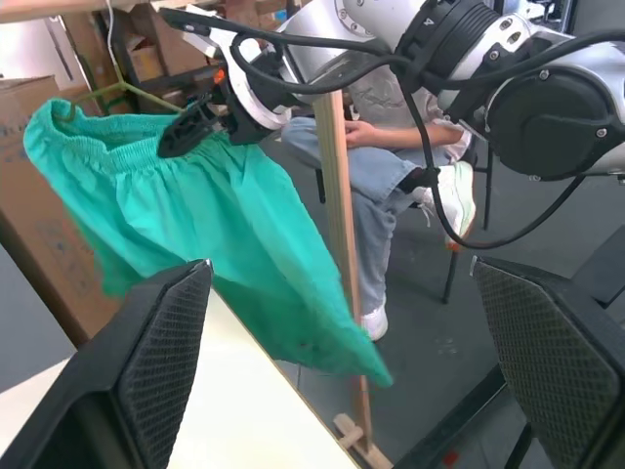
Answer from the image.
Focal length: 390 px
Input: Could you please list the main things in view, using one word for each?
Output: Shorts, hanger, robot, person, table, boxes
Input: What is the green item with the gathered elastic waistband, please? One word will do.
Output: Shorts
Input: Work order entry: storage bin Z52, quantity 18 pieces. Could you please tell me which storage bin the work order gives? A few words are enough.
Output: Storage bin Z52
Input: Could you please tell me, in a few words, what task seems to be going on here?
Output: Handling shorts on a hanger
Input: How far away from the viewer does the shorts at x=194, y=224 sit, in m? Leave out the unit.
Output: 0.385
